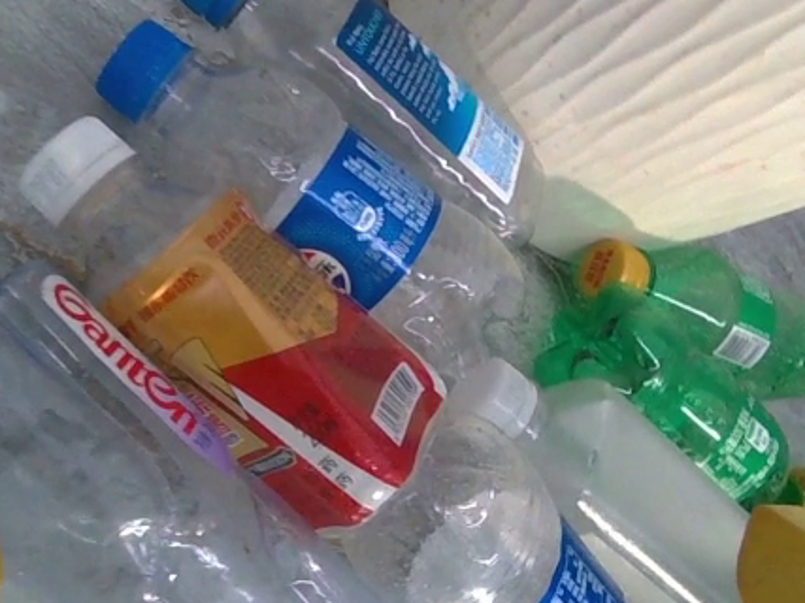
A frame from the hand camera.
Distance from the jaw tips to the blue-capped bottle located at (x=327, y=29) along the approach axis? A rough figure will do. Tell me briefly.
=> 19 centimetres along the approach axis.
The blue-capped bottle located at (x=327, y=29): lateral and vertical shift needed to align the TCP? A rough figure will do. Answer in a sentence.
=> Go 1 centimetre left and 4 centimetres up.
